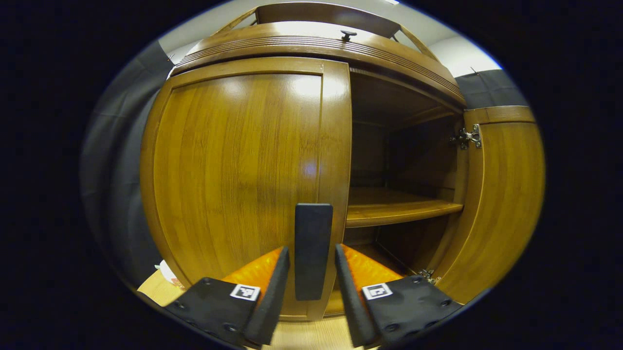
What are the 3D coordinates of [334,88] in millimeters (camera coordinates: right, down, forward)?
(26, -110, 142)

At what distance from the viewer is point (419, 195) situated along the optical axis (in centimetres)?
32.0

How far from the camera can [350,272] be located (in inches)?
3.44

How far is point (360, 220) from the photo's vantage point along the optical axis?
170 millimetres

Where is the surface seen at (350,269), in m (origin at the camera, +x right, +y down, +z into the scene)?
(0.029, 0.077, 0.092)

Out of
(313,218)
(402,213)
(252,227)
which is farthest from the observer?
(402,213)

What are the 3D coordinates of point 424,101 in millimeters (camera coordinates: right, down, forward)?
(205, -154, 192)

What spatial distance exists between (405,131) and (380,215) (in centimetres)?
34.8

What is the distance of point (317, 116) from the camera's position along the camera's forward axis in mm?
146

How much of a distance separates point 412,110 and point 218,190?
0.382 meters

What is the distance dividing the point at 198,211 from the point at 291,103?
0.547ft

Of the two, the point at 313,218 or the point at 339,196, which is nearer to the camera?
the point at 313,218

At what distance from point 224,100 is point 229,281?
18.7 centimetres

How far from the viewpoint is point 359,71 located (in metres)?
0.151

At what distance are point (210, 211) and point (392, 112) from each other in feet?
1.328

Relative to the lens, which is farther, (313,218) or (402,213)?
(402,213)

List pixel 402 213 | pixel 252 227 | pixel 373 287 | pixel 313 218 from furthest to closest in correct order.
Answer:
pixel 402 213
pixel 252 227
pixel 313 218
pixel 373 287

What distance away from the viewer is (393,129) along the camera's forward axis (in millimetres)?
437

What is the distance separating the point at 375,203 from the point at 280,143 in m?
0.198

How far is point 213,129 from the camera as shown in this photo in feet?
0.439

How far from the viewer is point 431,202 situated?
0.774 ft

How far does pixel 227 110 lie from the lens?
0.437 feet

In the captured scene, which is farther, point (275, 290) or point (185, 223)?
point (185, 223)
